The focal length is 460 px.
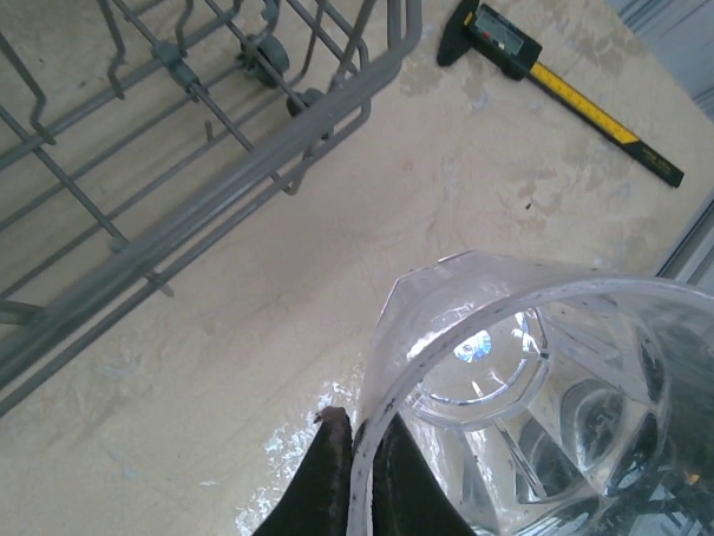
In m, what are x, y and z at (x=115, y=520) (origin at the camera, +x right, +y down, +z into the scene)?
(-0.132, 0.138, 0.248)

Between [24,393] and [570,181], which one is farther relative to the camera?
[570,181]

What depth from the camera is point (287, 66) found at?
30.2cm

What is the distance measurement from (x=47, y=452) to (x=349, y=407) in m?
0.170

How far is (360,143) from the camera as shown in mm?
325

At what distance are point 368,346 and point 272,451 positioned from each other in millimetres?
87

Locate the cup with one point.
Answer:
[536,391]

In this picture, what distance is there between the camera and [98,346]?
0.857 ft

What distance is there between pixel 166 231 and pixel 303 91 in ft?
0.709

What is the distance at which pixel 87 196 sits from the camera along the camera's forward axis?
0.898 ft

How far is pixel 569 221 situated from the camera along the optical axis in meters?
0.358

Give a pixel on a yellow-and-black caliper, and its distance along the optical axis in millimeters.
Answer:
[559,84], 370 millimeters

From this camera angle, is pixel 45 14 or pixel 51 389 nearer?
pixel 51 389

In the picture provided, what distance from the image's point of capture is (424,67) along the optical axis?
13.75 inches

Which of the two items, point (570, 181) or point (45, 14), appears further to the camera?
point (570, 181)

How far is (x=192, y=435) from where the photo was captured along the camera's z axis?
265 millimetres

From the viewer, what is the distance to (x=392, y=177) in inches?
12.84

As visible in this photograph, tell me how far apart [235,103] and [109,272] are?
21.0 centimetres

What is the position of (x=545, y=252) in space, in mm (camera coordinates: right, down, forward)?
(143, -12, 348)
